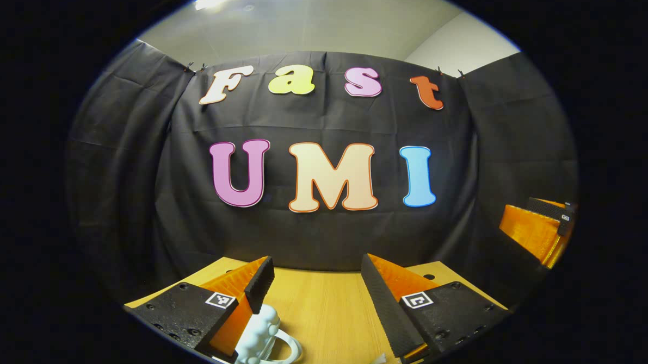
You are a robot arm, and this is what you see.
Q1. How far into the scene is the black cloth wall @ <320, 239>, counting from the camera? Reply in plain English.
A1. From where the picture was taken, the black cloth wall @ <320, 239> is about 26.8 inches away.

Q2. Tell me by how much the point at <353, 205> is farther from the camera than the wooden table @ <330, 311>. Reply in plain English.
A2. The difference in camera distance, the point at <353, 205> minus the wooden table @ <330, 311>, is 10.5 inches.

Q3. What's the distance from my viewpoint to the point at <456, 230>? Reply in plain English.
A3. The depth of the point at <456, 230> is 24.9 inches.

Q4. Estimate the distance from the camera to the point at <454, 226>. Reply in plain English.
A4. The depth of the point at <454, 226> is 25.1 inches.

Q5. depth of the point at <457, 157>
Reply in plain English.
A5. The scene depth at the point at <457, 157> is 25.3 inches.

